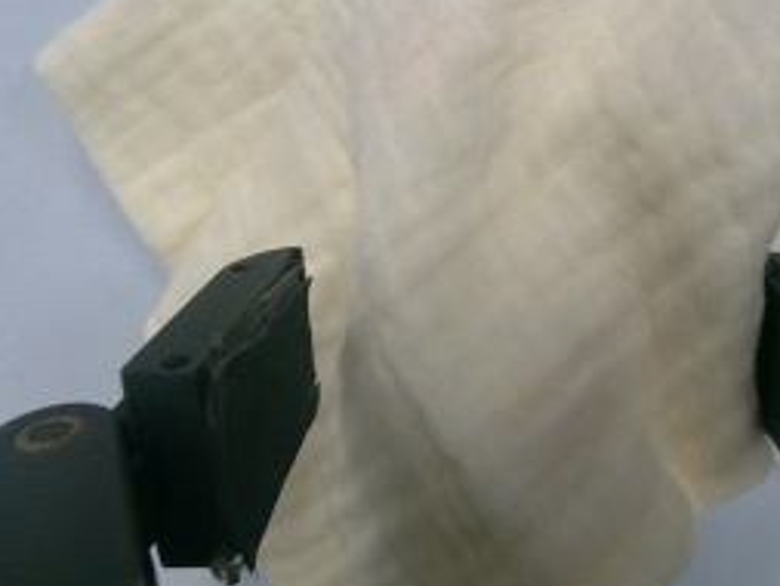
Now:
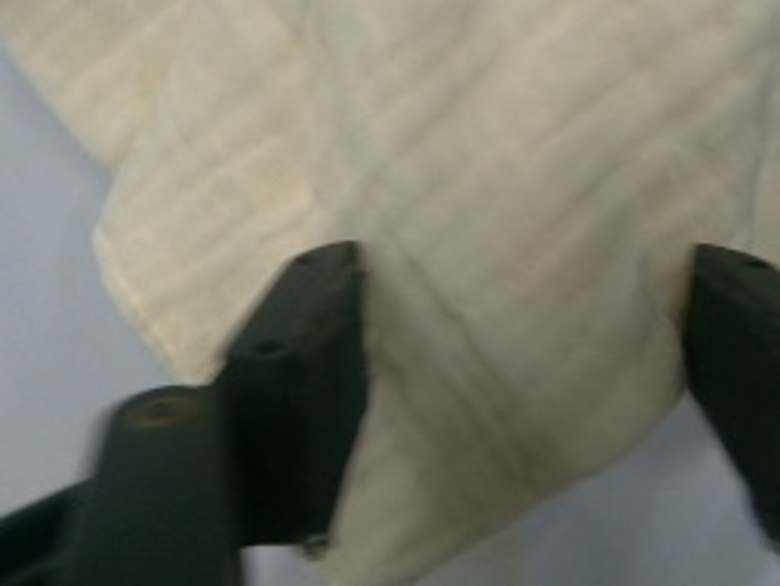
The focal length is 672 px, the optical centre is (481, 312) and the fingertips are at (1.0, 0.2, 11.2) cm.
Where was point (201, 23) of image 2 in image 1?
[274, 142]
